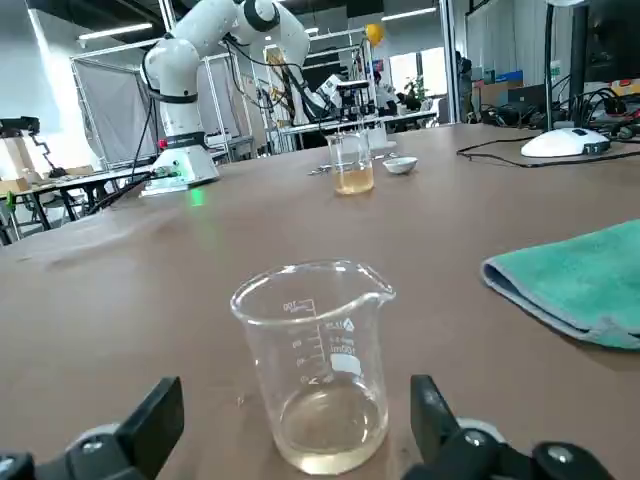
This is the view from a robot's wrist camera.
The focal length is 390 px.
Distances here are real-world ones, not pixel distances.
| range the point at column 81, row 308 to the point at column 571, row 419 | 0.394 metres |
| straight-line distance the point at column 575, row 47 to the point at column 191, row 18 | 1.190 metres |
| range to the point at column 550, row 134 | 0.716 metres |
